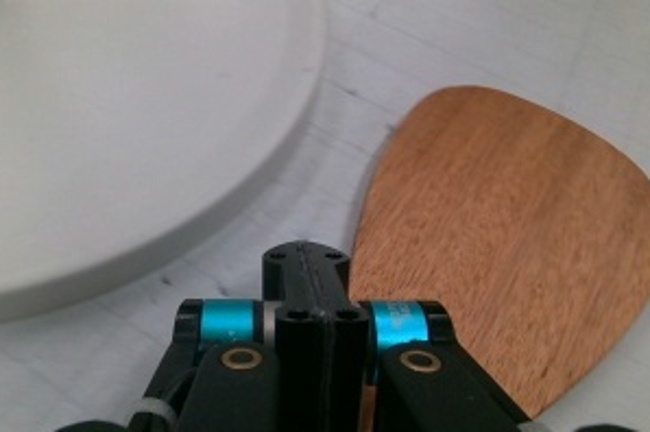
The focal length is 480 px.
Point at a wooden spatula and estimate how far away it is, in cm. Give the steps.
Location: (513, 230)
Edges: (383, 157), (632, 319)
Apparent size = √((632 - 383)² + (319 - 157)²) = 297 px
Real size ≈ 7.6 cm
Distance from the camera = focal length × real size / apparent size = 480 × 7.6 / 297 = 12.3 cm
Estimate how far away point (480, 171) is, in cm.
12.4
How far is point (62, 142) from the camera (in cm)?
11.5
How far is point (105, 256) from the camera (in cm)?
10.3
